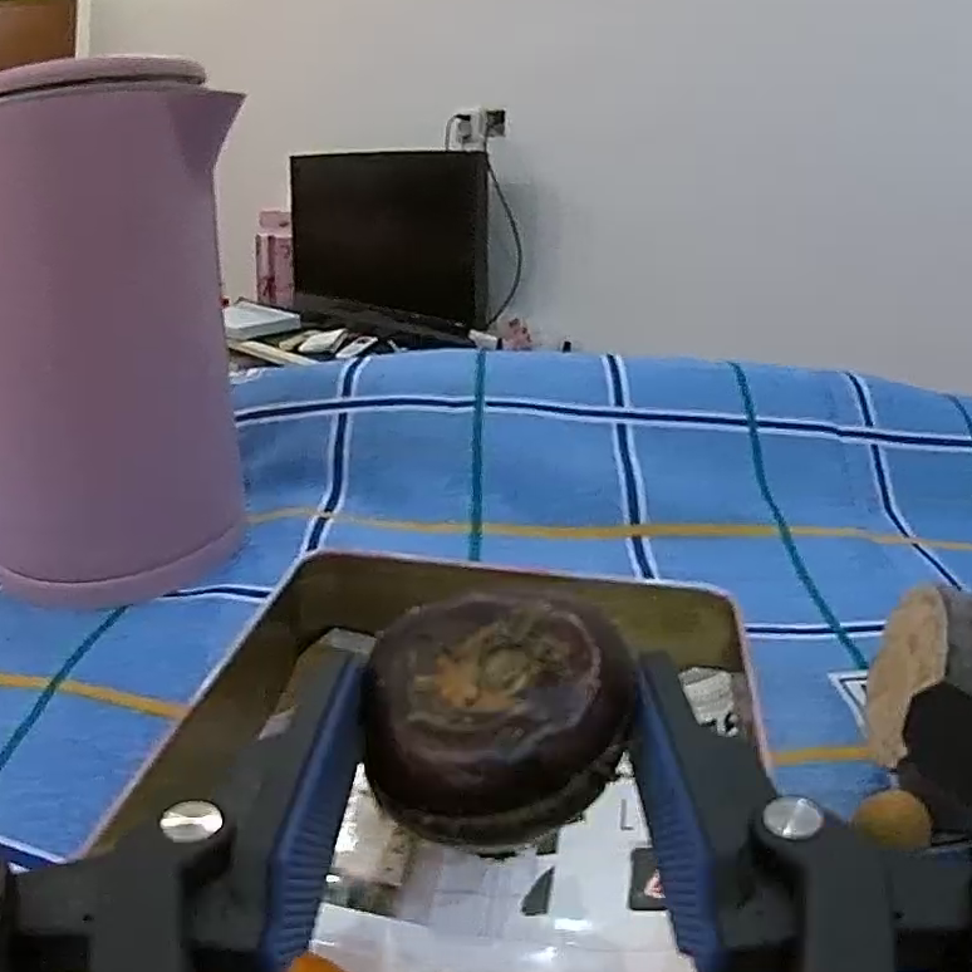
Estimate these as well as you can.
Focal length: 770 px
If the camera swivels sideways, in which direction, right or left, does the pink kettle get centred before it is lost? left
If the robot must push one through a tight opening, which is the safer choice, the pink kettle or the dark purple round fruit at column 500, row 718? the dark purple round fruit
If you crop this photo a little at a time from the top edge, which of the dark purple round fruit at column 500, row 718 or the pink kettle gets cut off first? the pink kettle
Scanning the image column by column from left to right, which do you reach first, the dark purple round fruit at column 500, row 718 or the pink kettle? the pink kettle
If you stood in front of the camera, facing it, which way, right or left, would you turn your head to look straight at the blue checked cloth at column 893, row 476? left
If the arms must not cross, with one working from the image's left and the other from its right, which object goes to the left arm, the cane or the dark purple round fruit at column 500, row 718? the dark purple round fruit
